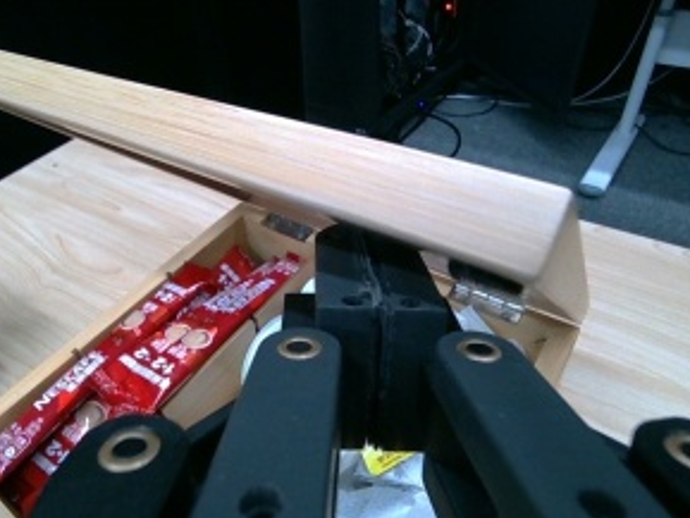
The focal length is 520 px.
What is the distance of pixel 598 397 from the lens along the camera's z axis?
1.045ft

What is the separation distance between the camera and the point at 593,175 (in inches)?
59.48

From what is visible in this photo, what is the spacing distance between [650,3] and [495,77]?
49.7 centimetres

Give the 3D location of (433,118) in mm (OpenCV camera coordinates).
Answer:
(320, -514, 1903)

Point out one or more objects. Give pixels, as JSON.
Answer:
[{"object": "box lid", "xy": [206, 144]}]

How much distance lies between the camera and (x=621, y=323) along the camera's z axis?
0.358m

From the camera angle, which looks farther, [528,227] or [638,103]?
[638,103]

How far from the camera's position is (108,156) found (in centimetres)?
57.8

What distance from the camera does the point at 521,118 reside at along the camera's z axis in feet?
6.117

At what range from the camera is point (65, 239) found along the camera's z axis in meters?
0.469

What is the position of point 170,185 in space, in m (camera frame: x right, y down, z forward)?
(-0.180, -0.076, 0.525)

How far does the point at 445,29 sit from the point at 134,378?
6.365 ft

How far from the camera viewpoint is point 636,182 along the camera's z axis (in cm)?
153.7

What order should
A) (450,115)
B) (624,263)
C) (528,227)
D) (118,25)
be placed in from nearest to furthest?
(528,227) → (624,263) → (118,25) → (450,115)

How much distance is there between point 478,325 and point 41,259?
38.7 centimetres

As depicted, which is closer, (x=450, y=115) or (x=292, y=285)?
(x=292, y=285)

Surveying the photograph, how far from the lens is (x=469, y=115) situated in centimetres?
190.1

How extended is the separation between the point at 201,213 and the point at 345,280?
41.8cm
